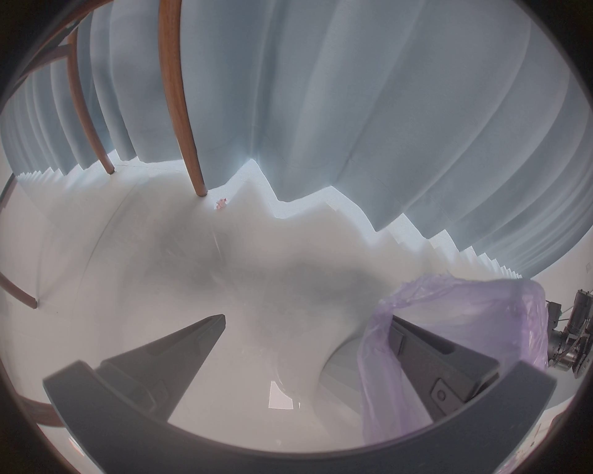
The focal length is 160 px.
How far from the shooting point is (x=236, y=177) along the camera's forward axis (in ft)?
1.145

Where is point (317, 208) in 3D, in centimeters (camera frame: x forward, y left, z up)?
(35.5, -4.6, 6.5)

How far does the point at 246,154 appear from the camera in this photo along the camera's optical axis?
1.082 feet

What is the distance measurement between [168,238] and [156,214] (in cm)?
7.2

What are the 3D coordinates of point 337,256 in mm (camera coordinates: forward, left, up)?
(306, -79, -37)

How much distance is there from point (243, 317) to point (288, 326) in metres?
0.069

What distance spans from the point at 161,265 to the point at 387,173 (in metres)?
0.428

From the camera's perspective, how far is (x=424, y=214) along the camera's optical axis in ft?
1.077

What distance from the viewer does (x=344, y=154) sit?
285mm

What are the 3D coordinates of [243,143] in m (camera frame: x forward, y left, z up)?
(0.296, 0.110, 0.197)

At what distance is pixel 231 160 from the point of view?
28.8cm

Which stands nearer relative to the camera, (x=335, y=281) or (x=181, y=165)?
(x=335, y=281)

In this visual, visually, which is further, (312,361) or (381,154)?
(381,154)

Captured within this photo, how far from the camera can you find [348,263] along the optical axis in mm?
304

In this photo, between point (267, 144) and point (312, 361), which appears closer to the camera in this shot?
point (312, 361)

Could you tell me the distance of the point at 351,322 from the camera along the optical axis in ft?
0.810

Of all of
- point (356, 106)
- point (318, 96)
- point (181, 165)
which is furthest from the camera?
point (181, 165)

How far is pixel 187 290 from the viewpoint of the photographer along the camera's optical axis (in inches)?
8.43

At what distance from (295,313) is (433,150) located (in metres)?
0.331

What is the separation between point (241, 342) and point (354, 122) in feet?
1.258

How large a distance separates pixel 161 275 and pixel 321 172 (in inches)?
13.38

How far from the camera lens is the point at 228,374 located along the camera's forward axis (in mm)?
170

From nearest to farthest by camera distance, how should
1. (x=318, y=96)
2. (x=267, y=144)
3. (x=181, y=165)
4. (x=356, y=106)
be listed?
(x=318, y=96) < (x=356, y=106) < (x=267, y=144) < (x=181, y=165)
